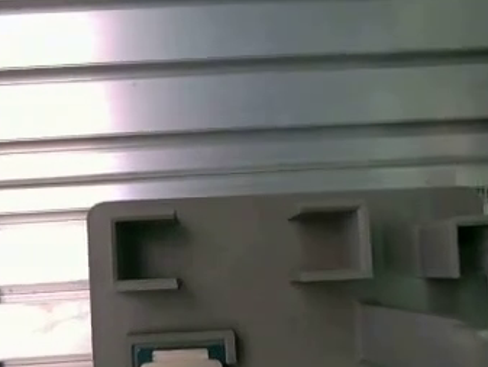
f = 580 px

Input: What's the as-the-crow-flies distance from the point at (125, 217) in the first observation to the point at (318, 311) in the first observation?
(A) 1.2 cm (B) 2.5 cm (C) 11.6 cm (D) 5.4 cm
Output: C
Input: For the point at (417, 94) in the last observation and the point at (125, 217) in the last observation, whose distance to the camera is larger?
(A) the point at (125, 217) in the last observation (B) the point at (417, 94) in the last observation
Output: B
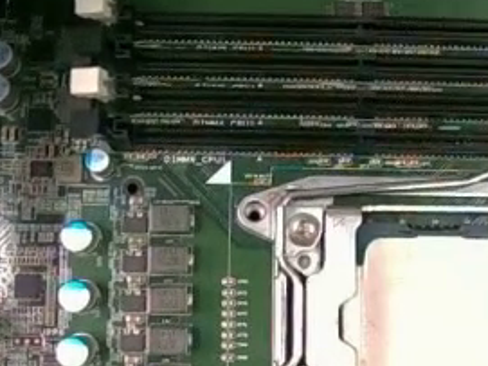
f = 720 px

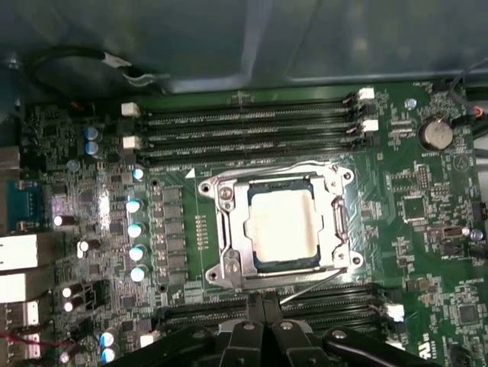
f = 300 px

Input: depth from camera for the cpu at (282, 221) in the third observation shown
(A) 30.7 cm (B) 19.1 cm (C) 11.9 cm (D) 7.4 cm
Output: B
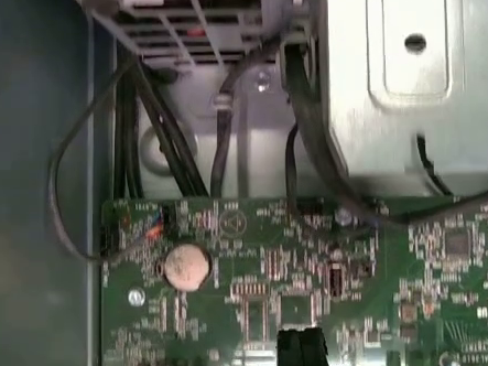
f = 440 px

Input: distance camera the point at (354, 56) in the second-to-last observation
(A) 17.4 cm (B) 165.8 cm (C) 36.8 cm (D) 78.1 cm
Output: A
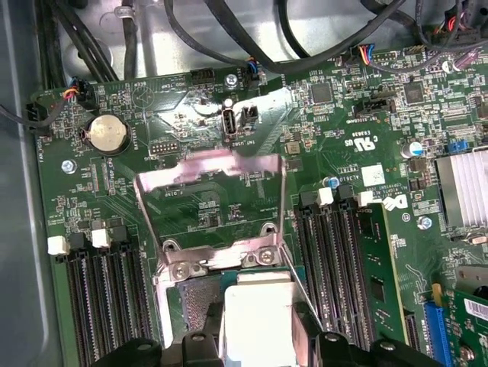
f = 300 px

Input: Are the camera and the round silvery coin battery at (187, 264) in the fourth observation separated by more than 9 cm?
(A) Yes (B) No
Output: A
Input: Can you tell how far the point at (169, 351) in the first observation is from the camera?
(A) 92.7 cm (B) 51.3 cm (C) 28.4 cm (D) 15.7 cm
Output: C
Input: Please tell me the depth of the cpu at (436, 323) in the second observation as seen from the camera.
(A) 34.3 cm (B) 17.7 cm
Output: B
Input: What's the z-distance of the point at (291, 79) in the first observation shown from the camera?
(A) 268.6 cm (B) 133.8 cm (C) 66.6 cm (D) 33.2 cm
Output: D
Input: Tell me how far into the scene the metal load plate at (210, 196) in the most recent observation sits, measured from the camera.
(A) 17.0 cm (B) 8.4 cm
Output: A
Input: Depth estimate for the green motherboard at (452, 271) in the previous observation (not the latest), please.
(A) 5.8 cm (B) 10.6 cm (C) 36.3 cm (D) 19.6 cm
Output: D
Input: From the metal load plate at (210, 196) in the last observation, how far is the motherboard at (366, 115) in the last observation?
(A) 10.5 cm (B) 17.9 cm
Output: A
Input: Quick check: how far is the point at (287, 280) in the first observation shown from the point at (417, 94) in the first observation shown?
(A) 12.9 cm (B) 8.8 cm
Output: A
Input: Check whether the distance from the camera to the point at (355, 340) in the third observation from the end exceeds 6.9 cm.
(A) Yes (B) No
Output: A
